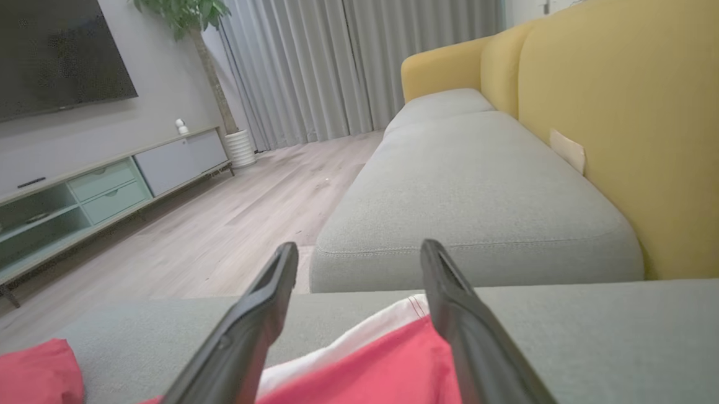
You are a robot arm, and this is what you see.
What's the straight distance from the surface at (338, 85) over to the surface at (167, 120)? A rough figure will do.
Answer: ~1.8 metres
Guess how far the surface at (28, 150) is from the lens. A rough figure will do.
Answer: ~1.8 metres
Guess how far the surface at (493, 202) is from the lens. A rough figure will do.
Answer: ~0.5 metres
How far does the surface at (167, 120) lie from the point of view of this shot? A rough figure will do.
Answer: ~2.8 metres
